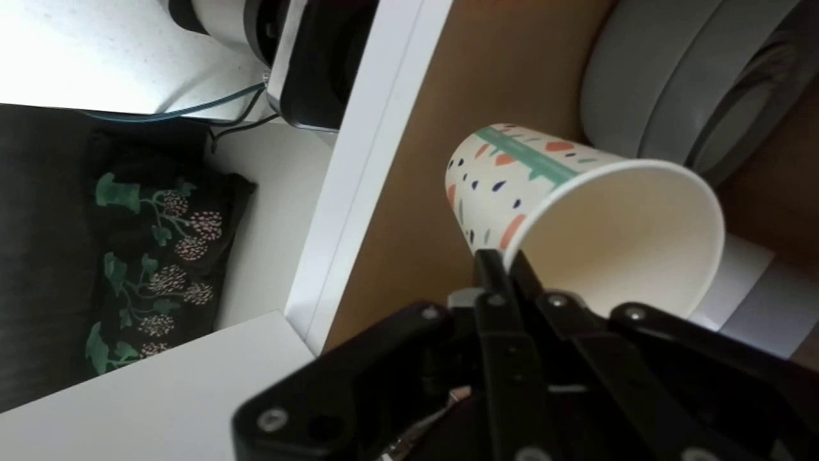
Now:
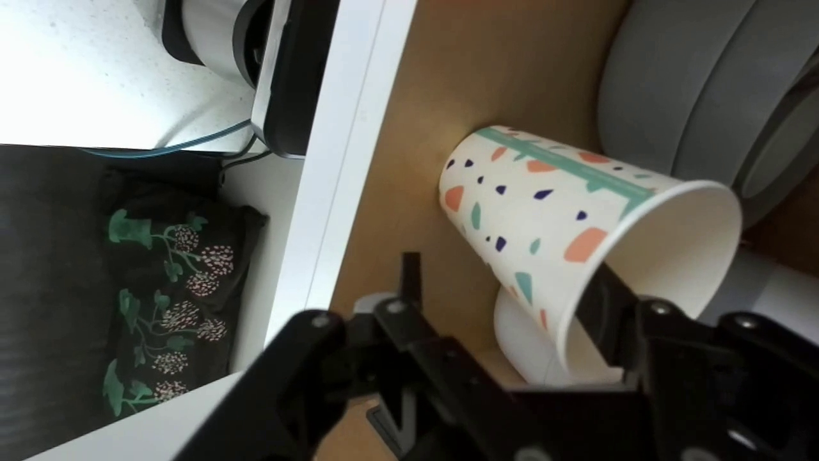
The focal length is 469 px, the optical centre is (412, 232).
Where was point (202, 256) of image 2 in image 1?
[191, 221]
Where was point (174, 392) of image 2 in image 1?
[159, 353]
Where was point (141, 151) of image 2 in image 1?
[140, 116]
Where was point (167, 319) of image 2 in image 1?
[155, 282]
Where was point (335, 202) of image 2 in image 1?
[368, 166]
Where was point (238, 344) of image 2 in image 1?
[224, 308]
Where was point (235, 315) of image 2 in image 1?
[221, 280]
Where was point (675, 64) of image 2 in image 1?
[647, 63]
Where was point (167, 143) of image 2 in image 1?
[167, 109]
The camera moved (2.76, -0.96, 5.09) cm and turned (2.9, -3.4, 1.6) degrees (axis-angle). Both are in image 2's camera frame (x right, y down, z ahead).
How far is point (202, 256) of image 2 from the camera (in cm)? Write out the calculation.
In image 1: (191, 221)
Lens distortion: small
Without the rotation = (191, 221) rotated by (-2.9, 3.4, -1.6) degrees = (224, 250)
Parallax in x = 224 - 202 = 22 px
Pixels from centre = 224 - 412 = -188 px
Depth = (focal length × move right - pixels from centre × move ahead) / parallax = (469 × 2.76 - (-188) × 5.09) / 22 = (1294.44 - (-956.92)) / 22 = 2251.36 / 22 = 102.3 cm
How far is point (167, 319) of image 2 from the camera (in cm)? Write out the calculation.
In image 1: (155, 282)
Lens distortion: small
Without the rotation = (155, 282) rotated by (-2.9, 3.4, -1.6) degrees = (190, 311)
Parallax in x = 190 - 167 = 23 px
Pixels from centre = 190 - 412 = -222 px
Depth = (focal length × move right - pixels from centre × move ahead) / parallax = (469 × 2.76 - (-222) × 5.09) / 23 = (1294.44 - (-1129.98)) / 23 = 2424.42 / 23 = 105.4 cm
